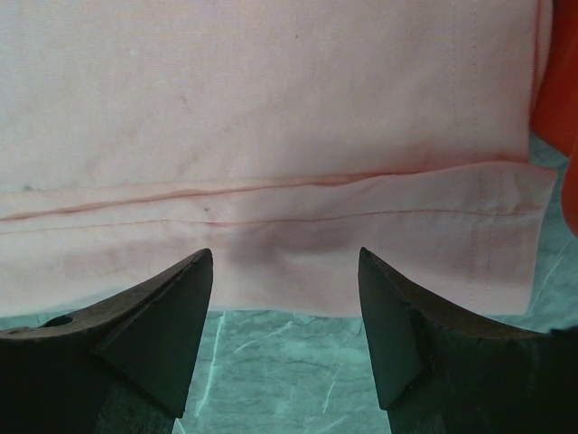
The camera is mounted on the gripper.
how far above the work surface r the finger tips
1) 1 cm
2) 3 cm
2
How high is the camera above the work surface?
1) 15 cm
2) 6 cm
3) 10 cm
1
